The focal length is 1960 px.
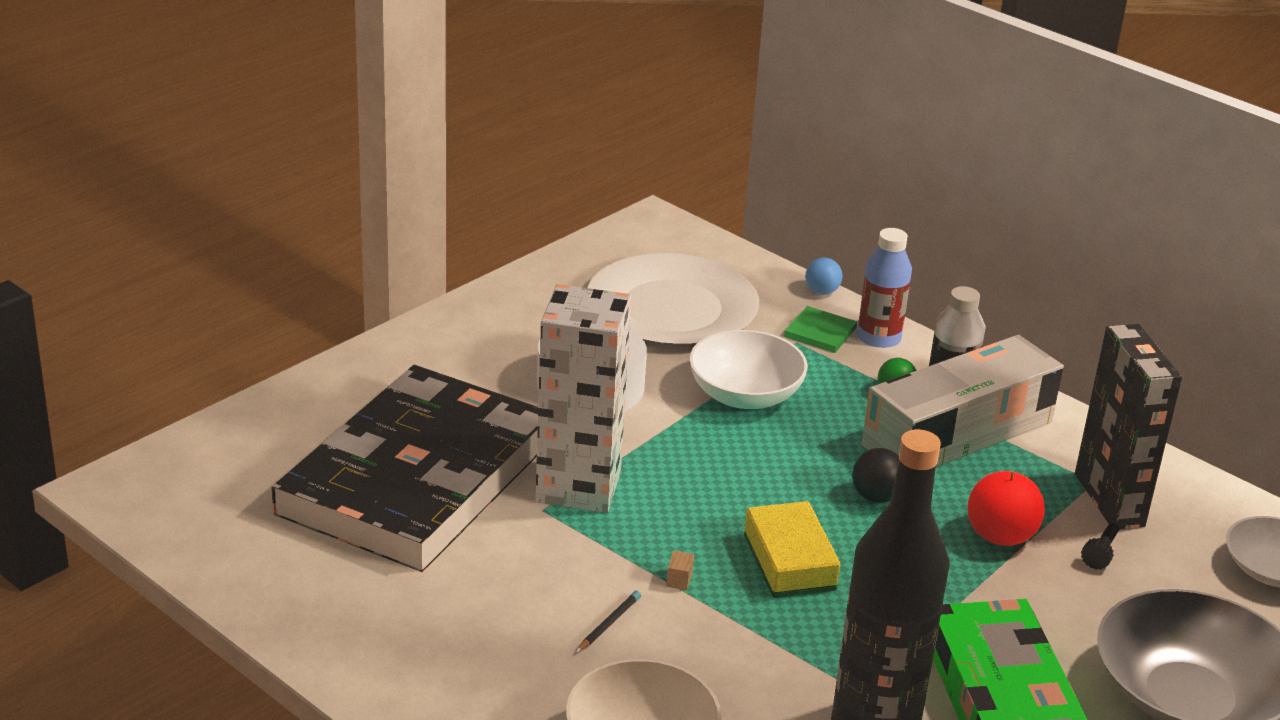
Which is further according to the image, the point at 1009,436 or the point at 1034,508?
the point at 1009,436

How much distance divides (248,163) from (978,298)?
2.490 meters

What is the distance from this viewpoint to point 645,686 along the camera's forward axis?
1.671 m

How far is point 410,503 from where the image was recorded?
184.4cm

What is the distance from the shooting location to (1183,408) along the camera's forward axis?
2.278 metres

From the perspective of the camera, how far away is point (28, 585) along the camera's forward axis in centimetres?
300.3

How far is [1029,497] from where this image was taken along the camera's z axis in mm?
1859

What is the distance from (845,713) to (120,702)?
150.4 cm

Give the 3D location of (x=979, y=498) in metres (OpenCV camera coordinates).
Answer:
(0.324, 0.132, 1.869)

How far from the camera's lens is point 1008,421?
202.8 centimetres

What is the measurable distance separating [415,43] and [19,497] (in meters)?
0.973

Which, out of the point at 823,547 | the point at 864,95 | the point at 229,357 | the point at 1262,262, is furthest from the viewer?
the point at 229,357

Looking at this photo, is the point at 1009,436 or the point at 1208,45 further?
the point at 1208,45

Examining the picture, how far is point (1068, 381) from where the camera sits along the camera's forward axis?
2.378 meters

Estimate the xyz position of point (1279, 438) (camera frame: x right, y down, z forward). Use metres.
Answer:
(0.720, 0.088, 2.203)

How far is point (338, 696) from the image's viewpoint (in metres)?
1.671

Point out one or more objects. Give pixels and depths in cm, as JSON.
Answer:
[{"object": "plate", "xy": [680, 296], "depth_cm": 224.3}, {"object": "tile", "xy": [820, 329], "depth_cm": 219.0}]

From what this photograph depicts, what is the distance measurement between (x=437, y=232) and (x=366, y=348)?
54.18 inches
